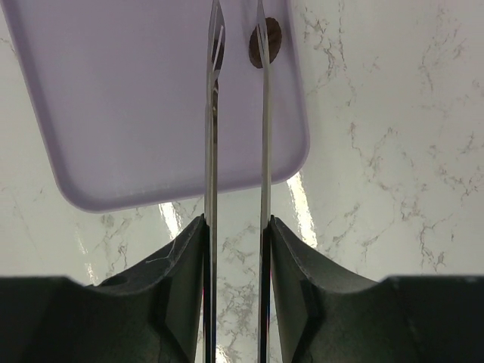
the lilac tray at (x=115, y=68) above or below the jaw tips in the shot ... Above
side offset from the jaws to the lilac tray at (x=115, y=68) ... Left by 10.2 centimeters
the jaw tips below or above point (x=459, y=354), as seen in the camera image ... Above
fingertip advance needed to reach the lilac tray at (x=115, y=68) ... 15.2 centimeters
